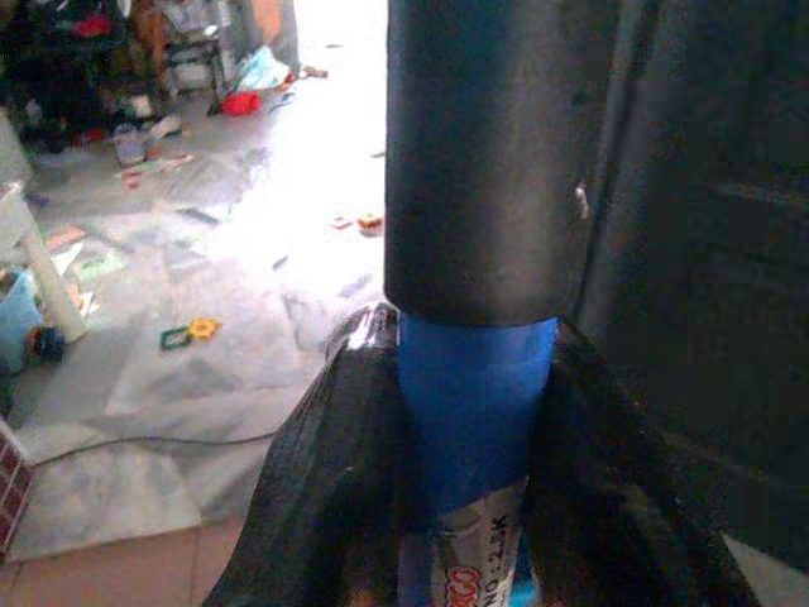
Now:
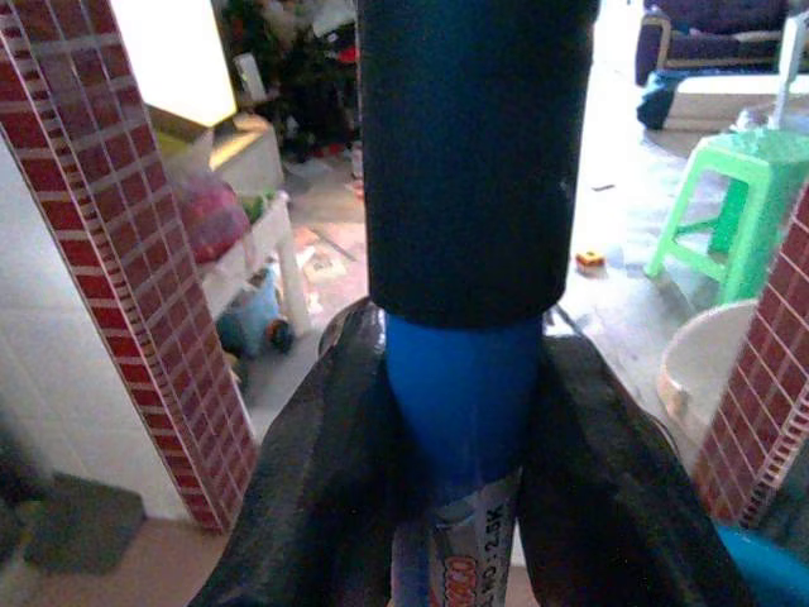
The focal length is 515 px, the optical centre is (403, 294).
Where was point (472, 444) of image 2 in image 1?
on the gripper
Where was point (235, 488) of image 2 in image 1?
[7, 516]
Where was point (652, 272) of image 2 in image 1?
hidden
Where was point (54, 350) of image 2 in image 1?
out of view
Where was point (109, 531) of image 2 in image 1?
out of view
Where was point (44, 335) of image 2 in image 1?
out of view
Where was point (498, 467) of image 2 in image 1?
on the gripper
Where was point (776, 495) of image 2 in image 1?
hidden
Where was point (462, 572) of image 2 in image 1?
on the gripper
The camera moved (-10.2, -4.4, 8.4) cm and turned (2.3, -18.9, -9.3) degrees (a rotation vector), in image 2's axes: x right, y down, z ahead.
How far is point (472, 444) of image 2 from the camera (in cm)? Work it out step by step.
Match in image 1: it moves with the camera, so can't triangulate
Estimated depth ≈ 6.5 cm
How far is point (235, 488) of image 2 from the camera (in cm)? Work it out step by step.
Match in image 1: (7, 516)
Lens distortion: small
With the camera's turn undone = (7, 516) rotated by (-2.3, 18.9, 9.3) degrees = (200, 456)
Shift in x = 200 − 235 = -35 px
Pixels from centre = 200 − 403 = -203 px
Depth = (focal length × move right − pixels from centre × move ahead) / shift = (515 × (-10.2) − (-203) × 8.4) / (-35) = (-5253 − (-1705.2)) / (-35) = -3547.8 / (-35) = 101.4 cm
